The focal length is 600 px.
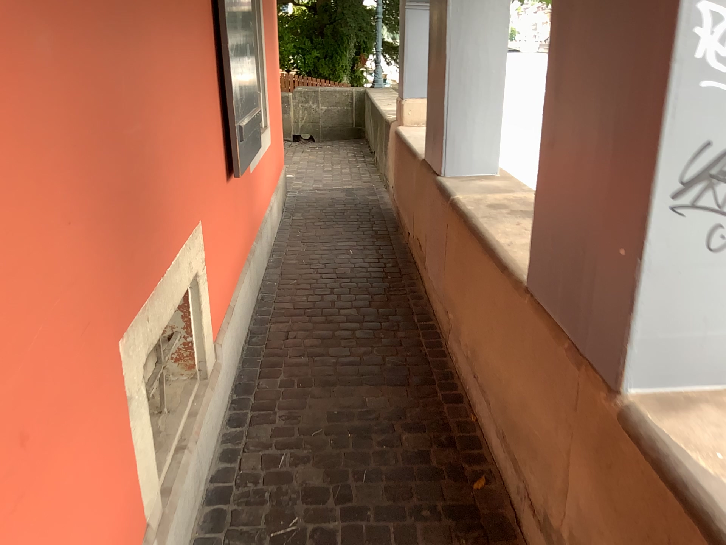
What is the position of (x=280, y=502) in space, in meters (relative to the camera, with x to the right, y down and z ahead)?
(-0.25, 0.74, 1.94)

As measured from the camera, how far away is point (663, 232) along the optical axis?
1.13 m

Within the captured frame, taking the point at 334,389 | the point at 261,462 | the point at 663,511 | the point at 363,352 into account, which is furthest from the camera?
the point at 363,352

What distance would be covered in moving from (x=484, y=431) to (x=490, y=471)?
197mm

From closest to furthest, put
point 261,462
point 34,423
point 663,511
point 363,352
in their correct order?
point 34,423 < point 663,511 < point 261,462 < point 363,352

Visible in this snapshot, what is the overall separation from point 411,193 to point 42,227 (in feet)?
11.0

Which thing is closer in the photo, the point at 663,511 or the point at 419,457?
the point at 663,511

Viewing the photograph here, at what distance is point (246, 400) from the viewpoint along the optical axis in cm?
250

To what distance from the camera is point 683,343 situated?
1233mm

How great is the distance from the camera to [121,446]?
1.30m

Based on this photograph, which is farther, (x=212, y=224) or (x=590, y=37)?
(x=212, y=224)

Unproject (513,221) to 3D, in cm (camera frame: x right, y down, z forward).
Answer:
(61, -20, 235)

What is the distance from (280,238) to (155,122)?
9.84 feet

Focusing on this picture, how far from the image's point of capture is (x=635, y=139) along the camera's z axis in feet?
3.68

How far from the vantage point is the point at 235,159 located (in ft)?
9.81

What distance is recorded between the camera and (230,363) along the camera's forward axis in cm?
257

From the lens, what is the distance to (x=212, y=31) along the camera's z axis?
246 centimetres

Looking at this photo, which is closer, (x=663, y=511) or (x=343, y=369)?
(x=663, y=511)

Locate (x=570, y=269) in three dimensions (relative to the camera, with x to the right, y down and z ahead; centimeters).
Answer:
(51, -1, 144)

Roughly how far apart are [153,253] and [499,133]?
87.9 inches

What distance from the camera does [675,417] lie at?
45.4 inches

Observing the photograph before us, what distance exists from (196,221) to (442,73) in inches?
66.7

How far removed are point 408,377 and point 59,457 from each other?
6.00 feet
